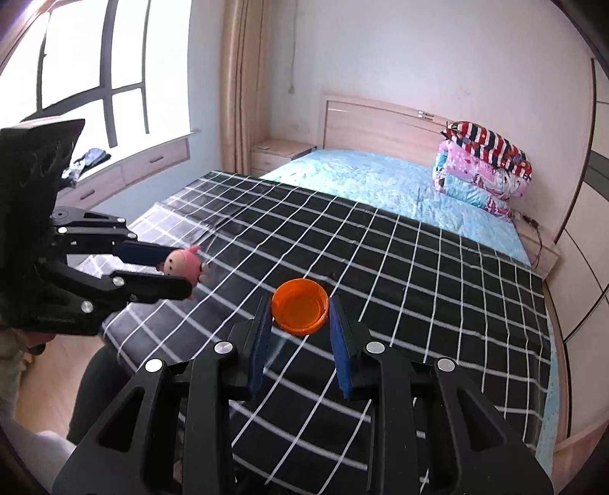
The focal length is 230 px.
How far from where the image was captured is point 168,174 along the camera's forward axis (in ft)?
4.688

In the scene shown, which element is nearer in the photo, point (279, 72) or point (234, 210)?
point (234, 210)

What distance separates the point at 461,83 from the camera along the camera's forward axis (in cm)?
110.6

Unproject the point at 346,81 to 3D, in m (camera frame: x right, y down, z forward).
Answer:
(0.349, -1.394, 1.557)

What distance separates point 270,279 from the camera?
0.331 meters

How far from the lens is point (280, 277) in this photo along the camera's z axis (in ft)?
1.096

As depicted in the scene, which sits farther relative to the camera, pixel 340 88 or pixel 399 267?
pixel 340 88

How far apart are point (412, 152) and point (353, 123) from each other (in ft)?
1.810

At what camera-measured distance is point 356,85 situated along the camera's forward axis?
5.062ft

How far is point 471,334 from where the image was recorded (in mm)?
250

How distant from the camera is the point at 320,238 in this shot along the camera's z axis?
0.404m

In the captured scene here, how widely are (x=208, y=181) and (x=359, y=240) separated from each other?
1.412 ft

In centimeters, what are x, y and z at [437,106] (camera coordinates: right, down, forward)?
(101.5, -108.3, 132.2)

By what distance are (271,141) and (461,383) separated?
2316 millimetres

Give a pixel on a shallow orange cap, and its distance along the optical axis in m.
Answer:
[300,310], 0.125 m

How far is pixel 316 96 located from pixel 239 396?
2.200 meters

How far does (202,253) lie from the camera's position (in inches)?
14.41

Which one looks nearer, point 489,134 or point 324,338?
point 324,338
